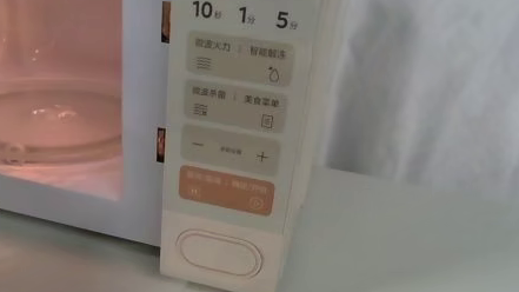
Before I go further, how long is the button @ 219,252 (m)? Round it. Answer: 0.06
